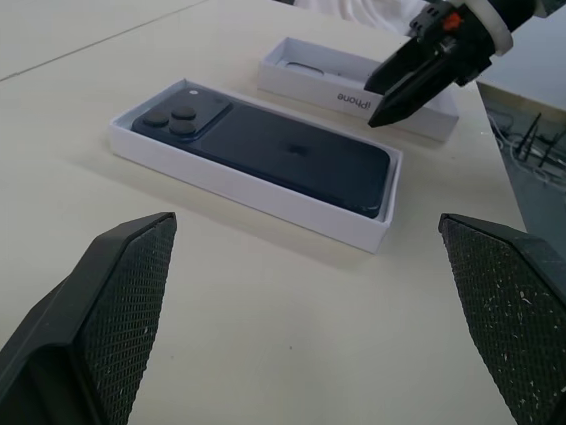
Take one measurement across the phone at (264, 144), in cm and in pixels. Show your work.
Real size ≈ 15.7 cm
Edges: (155, 106), (385, 186)
Size in pixels = √((385 − 155)² + (186 − 106)²) = 244 px
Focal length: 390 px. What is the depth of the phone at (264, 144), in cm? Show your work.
Depth = focal length × real size / size in pixels = 390 × 15.7 / 244 = 25.1 cm
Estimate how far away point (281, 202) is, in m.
0.220
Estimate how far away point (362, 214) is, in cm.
21.7
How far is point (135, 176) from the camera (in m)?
0.235
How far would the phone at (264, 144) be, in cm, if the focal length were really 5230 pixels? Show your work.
Depth = focal length × real size / size in pixels = 5230 × 15.7 / 244 = 336.5 cm
